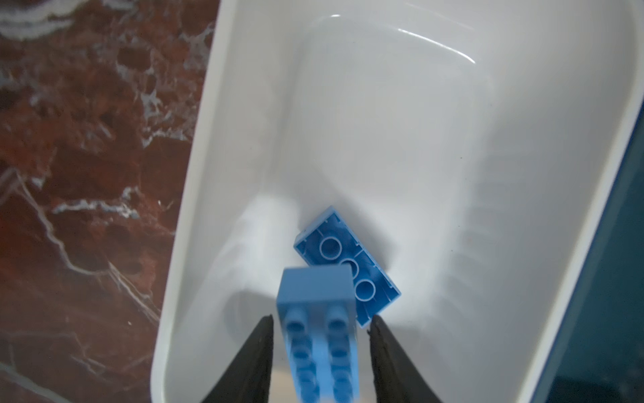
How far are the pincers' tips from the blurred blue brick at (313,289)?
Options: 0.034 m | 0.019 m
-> 0.019 m
